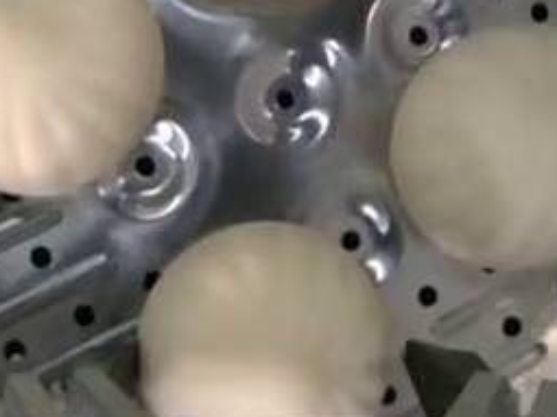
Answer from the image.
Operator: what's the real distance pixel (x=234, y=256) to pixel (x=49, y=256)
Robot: 6.0 centimetres
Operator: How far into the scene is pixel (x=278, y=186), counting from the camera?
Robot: 23.9 centimetres
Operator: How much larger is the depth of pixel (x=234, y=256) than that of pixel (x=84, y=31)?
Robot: 3.7 centimetres
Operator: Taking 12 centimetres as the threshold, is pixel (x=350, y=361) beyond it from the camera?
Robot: yes
